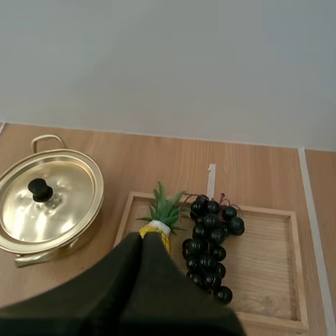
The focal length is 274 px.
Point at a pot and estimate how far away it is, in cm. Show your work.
Pixel: (43, 199)
Endpoints: (7, 250), (89, 157)
Apparent size = √((89 - 7)² + (250 - 157)²) = 124 px
True size ≈ 16.4 cm
Distance from the camera = focal length · true size / apparent size = 274 · 16.4 / 124 = 36.2 cm
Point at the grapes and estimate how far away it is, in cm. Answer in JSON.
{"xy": [208, 241], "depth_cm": 35.8}
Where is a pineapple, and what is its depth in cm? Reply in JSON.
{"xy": [156, 223], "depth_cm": 37.0}
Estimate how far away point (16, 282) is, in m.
0.385
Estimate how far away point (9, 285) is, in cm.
38.3
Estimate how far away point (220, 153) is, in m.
0.513
